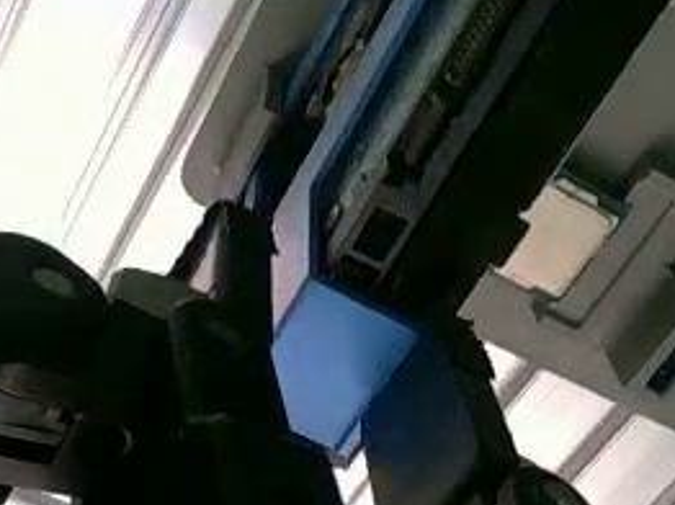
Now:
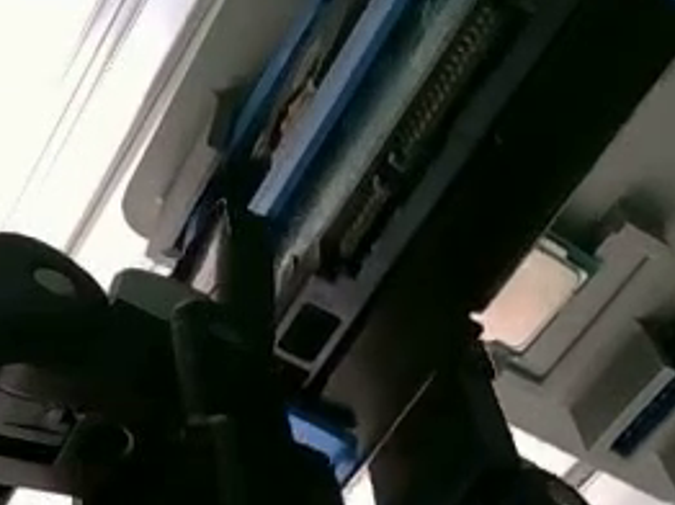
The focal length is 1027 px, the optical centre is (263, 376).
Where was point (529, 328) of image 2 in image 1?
[565, 274]
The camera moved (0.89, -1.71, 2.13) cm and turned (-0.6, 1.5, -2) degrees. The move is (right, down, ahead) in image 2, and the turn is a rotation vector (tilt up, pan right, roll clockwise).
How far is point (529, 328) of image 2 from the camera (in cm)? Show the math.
In image 1: (565, 274)
Lens distortion: small
With the camera's turn undone = (565, 274) rotated by (0.6, -1.5, 2) degrees = (540, 274)
Disparity in y = 274 − 328 = -54 px
Pixels from centre = 274 − 376 = -102 px
Depth = (focal length × move down − pixels from centre × move ahead) ÷ disparity = (1027 × (-1.71) − (-102) × 2.13) ÷ (-54) = (-1756.17 − (-217.26)) ÷ (-54) = -1538.91 ÷ (-54) = 28.5 cm
